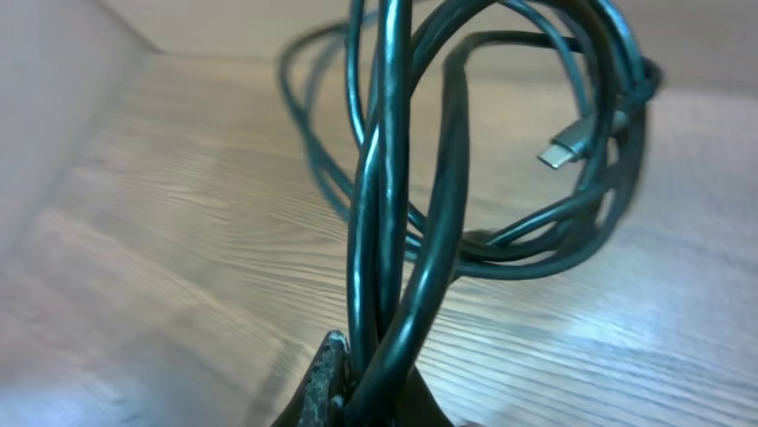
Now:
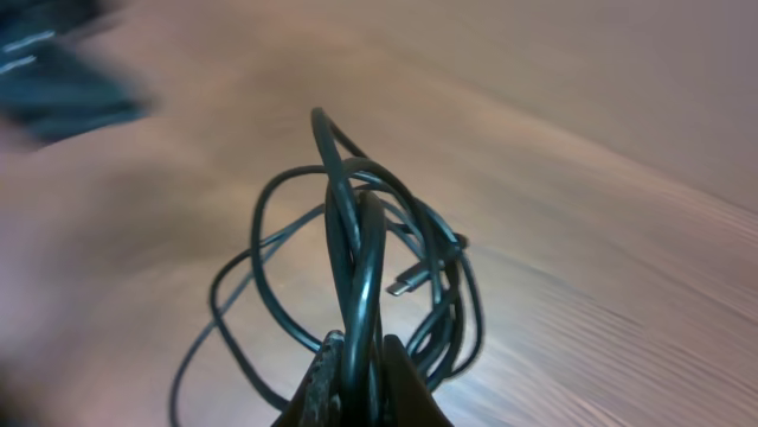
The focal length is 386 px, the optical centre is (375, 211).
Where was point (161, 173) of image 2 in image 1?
[156, 304]
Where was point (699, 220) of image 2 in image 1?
out of view
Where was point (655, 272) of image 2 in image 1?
out of view
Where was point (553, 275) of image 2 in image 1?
[675, 355]
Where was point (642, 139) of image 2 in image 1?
out of view
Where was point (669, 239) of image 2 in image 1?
out of view
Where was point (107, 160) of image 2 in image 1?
[111, 301]
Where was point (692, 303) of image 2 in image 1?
out of view
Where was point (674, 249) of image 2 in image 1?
out of view
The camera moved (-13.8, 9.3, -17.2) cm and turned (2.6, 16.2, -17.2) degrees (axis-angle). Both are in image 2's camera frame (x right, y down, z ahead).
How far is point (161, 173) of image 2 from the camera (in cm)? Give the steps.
Match in image 1: (156, 304)
Lens distortion: small
Corrected for the turn = (156, 304) rotated by (-2.6, -16.2, 17.2) degrees = (-52, 242)
Disparity in x = -52 - 161 = -213 px
Pixels from centre = -52 - 375 = -427 px
Depth = (focal length * move right - pixels from centre * move ahead) / disparity = (386 * (-13.8) - (-427) * (-17.2)) / (-213) = (-5326.8 - 7344.4) / (-213) = -12671.2 / (-213) = 59.5 cm
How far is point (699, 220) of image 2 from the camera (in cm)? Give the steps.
Match in image 1: out of view, so can't triangulate
Depth by eye ≈ 55.2 cm
